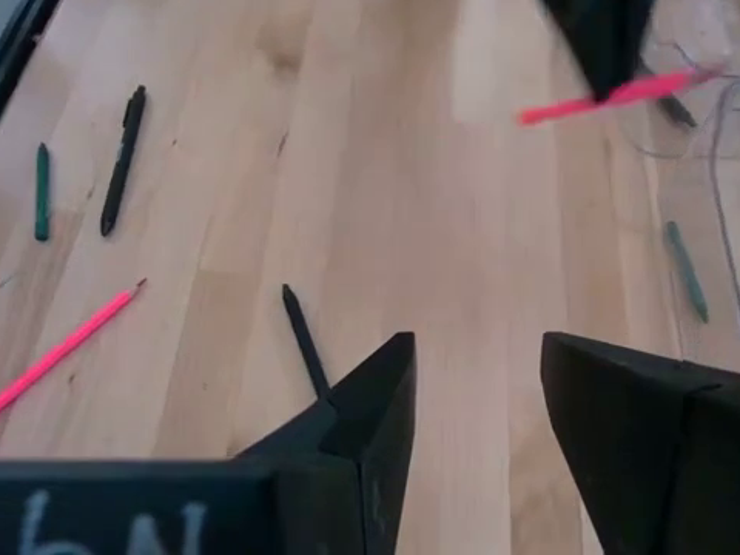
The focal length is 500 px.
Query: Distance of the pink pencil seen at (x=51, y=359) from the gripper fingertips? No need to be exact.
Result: 356 millimeters
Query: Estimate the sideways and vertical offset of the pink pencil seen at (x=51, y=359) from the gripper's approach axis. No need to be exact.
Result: 273 millimeters to the left, 116 millimeters down
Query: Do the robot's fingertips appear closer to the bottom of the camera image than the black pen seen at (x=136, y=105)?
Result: yes
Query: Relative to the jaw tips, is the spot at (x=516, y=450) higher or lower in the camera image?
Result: lower
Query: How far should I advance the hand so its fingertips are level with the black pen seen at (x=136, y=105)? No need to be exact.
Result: 353 millimeters
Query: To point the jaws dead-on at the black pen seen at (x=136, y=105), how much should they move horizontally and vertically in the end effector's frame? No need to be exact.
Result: 269 millimeters to the left, 43 millimeters up
